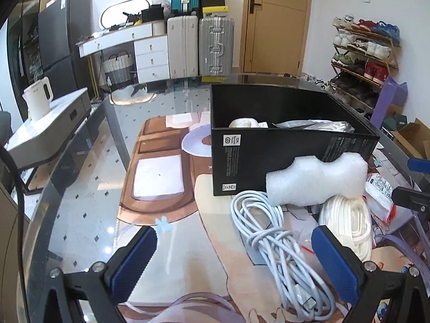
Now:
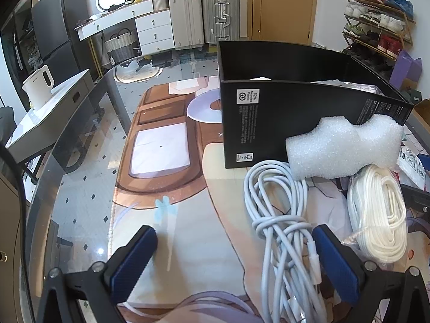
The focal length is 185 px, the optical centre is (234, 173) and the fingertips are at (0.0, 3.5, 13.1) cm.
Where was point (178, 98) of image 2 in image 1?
[174, 132]
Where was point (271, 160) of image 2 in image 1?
[251, 190]
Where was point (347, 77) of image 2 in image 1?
[323, 114]
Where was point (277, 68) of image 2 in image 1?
[260, 108]
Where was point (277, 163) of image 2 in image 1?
[256, 193]
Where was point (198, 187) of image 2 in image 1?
[190, 210]
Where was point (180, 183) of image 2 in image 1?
[176, 206]
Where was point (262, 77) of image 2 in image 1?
[246, 119]
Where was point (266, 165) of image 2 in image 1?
[247, 194]
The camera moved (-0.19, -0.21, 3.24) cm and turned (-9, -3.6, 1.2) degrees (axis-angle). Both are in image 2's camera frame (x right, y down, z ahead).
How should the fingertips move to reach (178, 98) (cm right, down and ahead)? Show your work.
Match in image 1: (174, 132)
Lens distortion: too large to triangulate
Depth ≈ 22.0 cm
Right of the camera ≈ -7.4 cm
Down from the camera ≈ -9.7 cm
Offset = (right, down, depth) − fingertips = (-7.4, -9.7, 22.0) − (0.0, 3.5, 13.1) = (-7.4, -13.2, 8.9) cm
If I closed now, would that point be between the fingertips? no
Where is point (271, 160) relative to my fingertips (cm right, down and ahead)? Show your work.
Match in image 1: (251, 190)
Lens distortion: small
Without the rotation = (251, 190) rotated by (9, 3.6, -1.2) degrees = (263, 160)
Shift in x = 263 − 271 = -8 px, too small to triangulate
Depth ≈ 14.1 cm
Right of the camera = (x − centre x) × depth / focal length = (271 − 234) × 14.1 / 185 = 2.8 cm
Down from the camera = (y − centre y) × depth / focal length = (160 − 173) × 14.1 / 185 = -1.0 cm
Offset = (right, down, depth) − fingertips = (2.8, -1.0, 14.1) − (0.0, 3.5, 13.1) = (2.8, -4.5, 1.0) cm
If I closed now, would that point be between the fingertips? no
